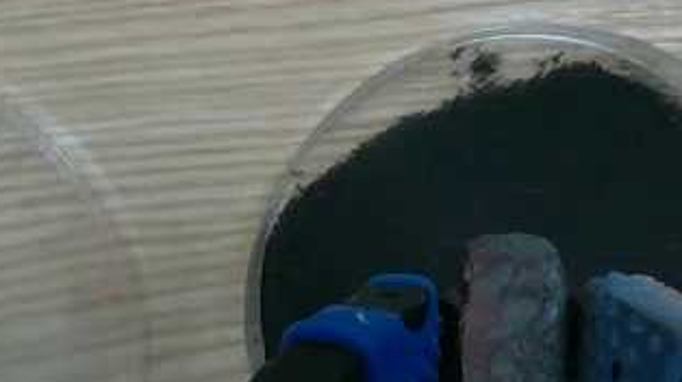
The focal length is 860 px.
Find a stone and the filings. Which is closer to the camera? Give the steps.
Stone: at (511, 335), depth ≈ 12.4 cm
Filings: at (578, 181), depth ≈ 14.5 cm
Compare the depths: 12.4 < 14.5
Answer: stone
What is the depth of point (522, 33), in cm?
14.0
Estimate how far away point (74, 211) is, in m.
0.141
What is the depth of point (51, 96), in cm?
13.7
